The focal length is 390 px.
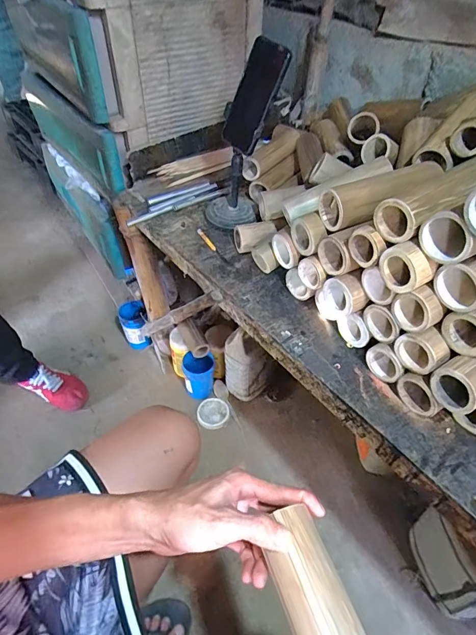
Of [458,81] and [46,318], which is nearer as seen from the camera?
[458,81]

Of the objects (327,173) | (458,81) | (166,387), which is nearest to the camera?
(327,173)

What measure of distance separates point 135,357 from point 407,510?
0.84 m

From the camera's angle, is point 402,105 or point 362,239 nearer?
point 362,239

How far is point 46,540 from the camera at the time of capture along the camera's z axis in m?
0.33

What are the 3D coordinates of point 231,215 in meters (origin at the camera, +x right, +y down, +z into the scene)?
(-0.013, -0.205, 0.779)

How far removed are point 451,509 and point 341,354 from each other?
0.741ft

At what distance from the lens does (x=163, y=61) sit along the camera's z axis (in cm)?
81.4

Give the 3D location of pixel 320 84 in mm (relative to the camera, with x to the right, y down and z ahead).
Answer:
(227, -638, 1066)

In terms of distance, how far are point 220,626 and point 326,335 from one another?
623 millimetres

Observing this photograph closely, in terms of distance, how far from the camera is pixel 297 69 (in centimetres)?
121.9

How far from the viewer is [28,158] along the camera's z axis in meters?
2.29

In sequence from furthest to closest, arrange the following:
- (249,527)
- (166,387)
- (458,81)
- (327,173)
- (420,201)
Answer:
1. (166,387)
2. (458,81)
3. (327,173)
4. (420,201)
5. (249,527)

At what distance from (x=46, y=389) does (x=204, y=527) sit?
0.93 m

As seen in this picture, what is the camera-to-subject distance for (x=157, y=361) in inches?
47.27

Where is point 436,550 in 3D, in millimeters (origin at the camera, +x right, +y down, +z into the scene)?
(391, 460, 766)

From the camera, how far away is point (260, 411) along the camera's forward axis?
1106 mm

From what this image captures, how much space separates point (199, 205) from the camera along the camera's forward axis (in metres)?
0.83

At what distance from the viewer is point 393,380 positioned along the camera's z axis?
51.0 cm

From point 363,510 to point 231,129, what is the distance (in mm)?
884

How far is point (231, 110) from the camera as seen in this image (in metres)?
0.71

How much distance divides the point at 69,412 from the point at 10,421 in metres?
0.17

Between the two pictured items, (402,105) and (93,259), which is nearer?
(402,105)
